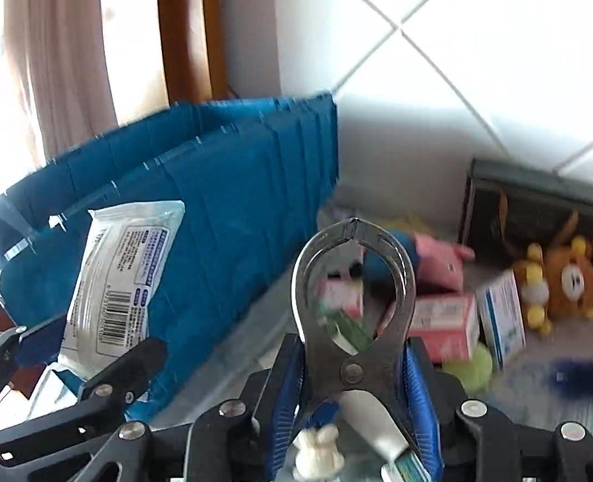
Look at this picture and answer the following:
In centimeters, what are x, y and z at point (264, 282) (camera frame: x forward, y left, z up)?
(49.6, 4.7, -6.0)

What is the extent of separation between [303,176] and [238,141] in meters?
0.16

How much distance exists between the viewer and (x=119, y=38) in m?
0.76

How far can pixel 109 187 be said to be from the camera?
0.923ft

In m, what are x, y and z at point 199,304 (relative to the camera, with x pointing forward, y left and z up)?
(0.383, 0.115, -0.072)

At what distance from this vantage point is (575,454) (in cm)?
4.2

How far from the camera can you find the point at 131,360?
0.424ft

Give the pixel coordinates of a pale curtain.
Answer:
(58, 12)

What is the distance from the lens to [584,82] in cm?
40.5

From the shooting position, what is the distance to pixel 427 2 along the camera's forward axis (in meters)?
0.50

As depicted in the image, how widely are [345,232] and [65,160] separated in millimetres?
635

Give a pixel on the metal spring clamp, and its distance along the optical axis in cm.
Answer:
(353, 305), 49.1 cm

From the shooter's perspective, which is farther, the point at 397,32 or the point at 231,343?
the point at 397,32

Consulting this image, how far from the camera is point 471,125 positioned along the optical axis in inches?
23.12

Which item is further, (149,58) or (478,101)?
(149,58)

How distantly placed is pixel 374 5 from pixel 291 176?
42.3 centimetres

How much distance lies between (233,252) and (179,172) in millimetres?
127

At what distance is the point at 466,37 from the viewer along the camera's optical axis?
501 millimetres

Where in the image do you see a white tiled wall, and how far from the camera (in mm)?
(544, 51), 427 mm
